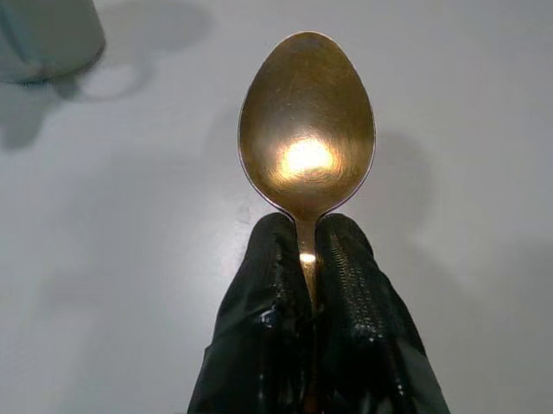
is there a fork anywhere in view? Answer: no, there's no fork
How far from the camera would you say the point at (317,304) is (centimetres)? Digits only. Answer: 7.4
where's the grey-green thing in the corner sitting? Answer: it's on the pale, smooth surface.
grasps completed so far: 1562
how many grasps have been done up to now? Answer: 1562 grasps
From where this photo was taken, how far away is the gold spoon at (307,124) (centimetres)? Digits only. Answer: 11.4
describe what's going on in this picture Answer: two black gripper fingers are holding a gold-coloured spoon by its handle, with a bright light reflecting off the bowl. behind it is a plain pale surface with soft shadows, and part of a grey-green object shows in the top left corner.
